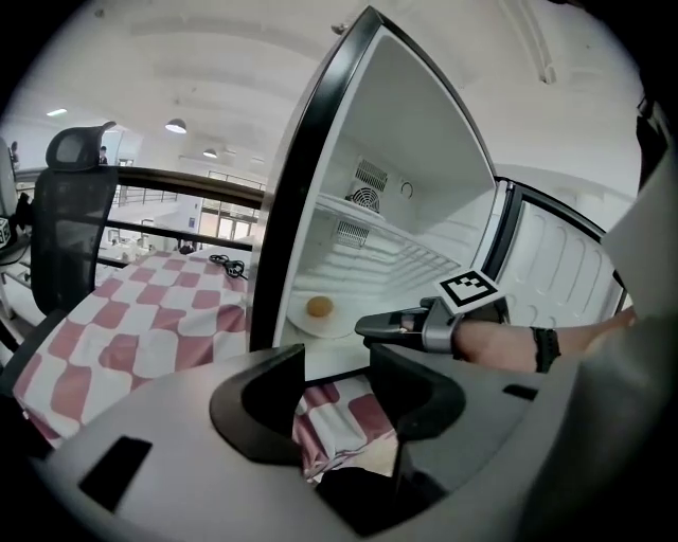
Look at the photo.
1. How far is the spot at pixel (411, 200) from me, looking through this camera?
16.2 inches
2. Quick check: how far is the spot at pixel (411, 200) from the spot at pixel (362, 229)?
7.1 inches
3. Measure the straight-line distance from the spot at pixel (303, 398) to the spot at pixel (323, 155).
11.6 inches
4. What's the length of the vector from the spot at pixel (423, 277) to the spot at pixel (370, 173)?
11.4 inches
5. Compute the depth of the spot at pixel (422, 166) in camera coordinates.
12.0 inches
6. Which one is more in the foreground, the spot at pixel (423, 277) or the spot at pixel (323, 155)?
the spot at pixel (323, 155)
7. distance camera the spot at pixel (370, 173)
13.0 inches
